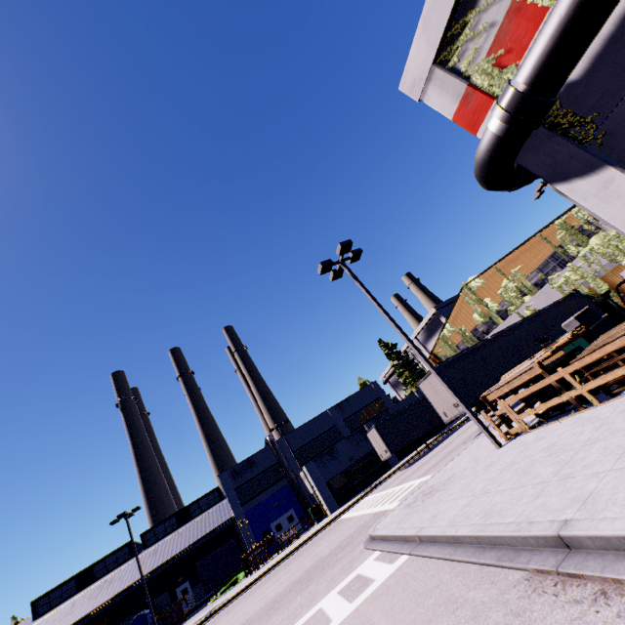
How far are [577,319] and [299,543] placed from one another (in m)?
25.4

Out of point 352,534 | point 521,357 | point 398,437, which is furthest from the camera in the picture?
point 398,437

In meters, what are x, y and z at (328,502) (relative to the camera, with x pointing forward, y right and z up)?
(30.34, 1.56, -18.44)

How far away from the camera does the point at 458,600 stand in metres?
5.07

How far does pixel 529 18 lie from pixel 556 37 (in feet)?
6.31

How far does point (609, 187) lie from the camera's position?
721cm

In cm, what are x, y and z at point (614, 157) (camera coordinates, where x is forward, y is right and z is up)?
(711, 688, 352)

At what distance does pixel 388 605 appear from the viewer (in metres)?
6.46

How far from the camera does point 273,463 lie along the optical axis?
3909 cm

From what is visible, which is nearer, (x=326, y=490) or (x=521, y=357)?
(x=521, y=357)

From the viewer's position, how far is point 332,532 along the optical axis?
20.9 m

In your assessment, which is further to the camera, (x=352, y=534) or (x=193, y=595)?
(x=193, y=595)

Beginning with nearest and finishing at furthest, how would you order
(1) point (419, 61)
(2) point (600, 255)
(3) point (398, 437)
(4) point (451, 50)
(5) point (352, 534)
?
(4) point (451, 50), (1) point (419, 61), (5) point (352, 534), (2) point (600, 255), (3) point (398, 437)

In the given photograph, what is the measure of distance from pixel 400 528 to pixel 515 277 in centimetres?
2544

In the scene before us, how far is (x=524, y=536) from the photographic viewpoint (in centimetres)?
494

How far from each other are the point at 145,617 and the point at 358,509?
2693 cm

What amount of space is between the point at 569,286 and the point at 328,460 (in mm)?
26644

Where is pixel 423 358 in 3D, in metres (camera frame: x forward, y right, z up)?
(12.43, 4.41, -1.85)

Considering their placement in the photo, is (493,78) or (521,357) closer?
(493,78)

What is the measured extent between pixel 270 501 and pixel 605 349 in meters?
38.1

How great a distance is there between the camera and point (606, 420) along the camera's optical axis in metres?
6.91

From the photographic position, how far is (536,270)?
26047 millimetres

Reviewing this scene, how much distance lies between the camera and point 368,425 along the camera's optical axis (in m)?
35.2
